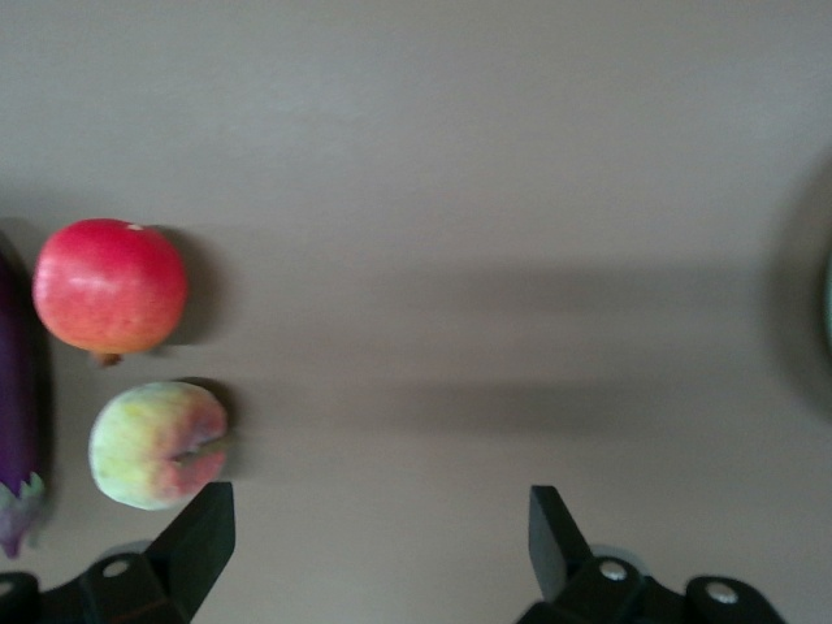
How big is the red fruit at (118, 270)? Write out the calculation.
Physical size ≈ 7.5 cm
Opposite edges: (75, 345), (145, 226)
Apparent size = sqrt((145 - 75)^2 + (345 - 226)^2) = 138 px
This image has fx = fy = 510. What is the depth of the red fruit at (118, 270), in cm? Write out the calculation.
Depth = focal length * physical size / apparent size = 510 * 7.5 / 138 = 27.7 cm
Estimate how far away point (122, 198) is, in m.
0.32
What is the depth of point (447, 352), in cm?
32.8
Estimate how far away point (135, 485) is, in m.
0.29
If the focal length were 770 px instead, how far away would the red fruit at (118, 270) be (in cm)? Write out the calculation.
Depth = focal length * physical size / apparent size = 770 * 7.5 / 138 = 41.8 cm
